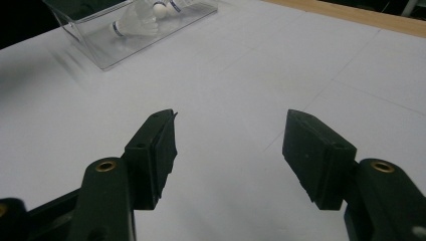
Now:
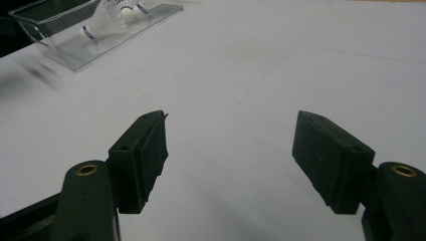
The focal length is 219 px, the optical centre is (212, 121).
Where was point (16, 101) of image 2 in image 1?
[44, 95]
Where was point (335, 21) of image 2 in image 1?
[381, 57]
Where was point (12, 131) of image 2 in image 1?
[40, 129]
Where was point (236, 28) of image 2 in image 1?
[273, 46]
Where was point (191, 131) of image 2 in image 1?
[218, 166]
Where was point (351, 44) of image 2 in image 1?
[397, 90]
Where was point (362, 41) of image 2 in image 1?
[410, 89]
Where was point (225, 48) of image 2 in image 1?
[259, 70]
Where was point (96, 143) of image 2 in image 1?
hidden
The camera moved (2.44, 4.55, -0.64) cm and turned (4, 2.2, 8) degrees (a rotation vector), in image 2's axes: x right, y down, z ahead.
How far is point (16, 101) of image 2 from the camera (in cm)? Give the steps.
In image 1: (44, 95)
Lens distortion: small
Without the rotation = (44, 95) rotated by (-4, -2.2, -8) degrees = (30, 135)
Disparity in y = 135 − 101 = 34 px
Pixels from centre = 135 − 121 = 14 px
Depth = (focal length × move down − pixels from centre × move ahead) ÷ disparity = (219 × 4.55 − 14 × (-0.64)) ÷ 34 = (996.45 − (-8.96)) ÷ 34 = 1005.41 ÷ 34 = 29.6 cm
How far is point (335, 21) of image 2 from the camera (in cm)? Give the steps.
In image 1: (381, 57)
Lens distortion: small
Without the rotation = (381, 57) rotated by (-4, -2.2, -8) degrees = (356, 54)
Disparity in y = 54 − 21 = 33 px
Pixels from centre = 54 − 121 = -67 px
Depth = (focal length × move down − pixels from centre × move ahead) ÷ disparity = (219 × 4.55 − (-67) × (-0.64)) ÷ 33 = (996.45 − 42.88) ÷ 33 = 953.57 ÷ 33 = 28.9 cm
